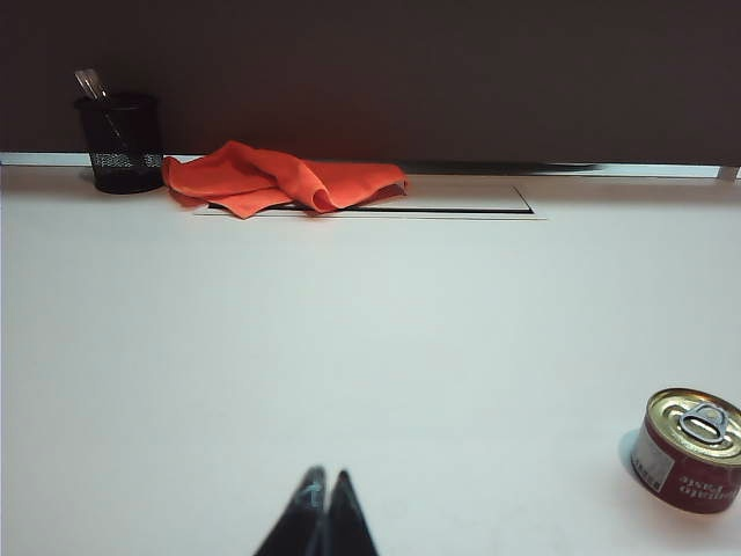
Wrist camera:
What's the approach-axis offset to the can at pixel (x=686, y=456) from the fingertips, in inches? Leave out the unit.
4.7
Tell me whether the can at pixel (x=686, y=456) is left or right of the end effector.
right
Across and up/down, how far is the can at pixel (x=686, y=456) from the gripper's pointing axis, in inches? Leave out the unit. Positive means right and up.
[6.2, -4.7]
